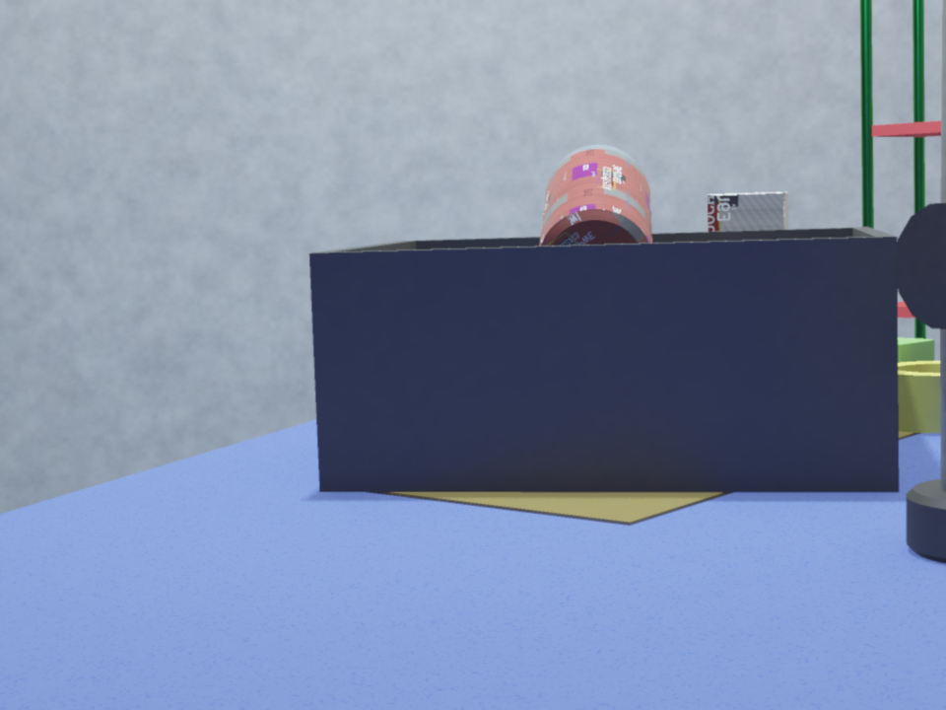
Tell me the distance from the viewpoint to the spot at x=361, y=416. (in inches) Say it as you would aloud. Forty-four inches
Tell me the distance from the viewpoint to the spot at x=871, y=234. (in inches) Say it as you would aloud. Forty-three inches
Tell me the distance from the viewpoint to the spot at x=668, y=352. (in inches) Say it as you would aloud. Forty-two inches
Tell me the distance from the viewpoint to the spot at x=894, y=415. (in inches) Say it as you would aloud. Forty-one inches
Tell me the distance from the viewpoint to the spot at x=304, y=372. (in inches) Say it as you would aloud. One hundred fifty inches
Tell me the distance from the viewpoint to the spot at x=657, y=12. (in inches) Say it as you would aloud. One hundred forty-seven inches
Quick one: depth of the spot at x=44, y=290 in inches? Say it as you would aloud. One hundred forty-nine inches
Judging from the image, how far is the spot at x=894, y=415 from the spot at x=668, y=352 in inches? Say it as you would aloud. Six inches
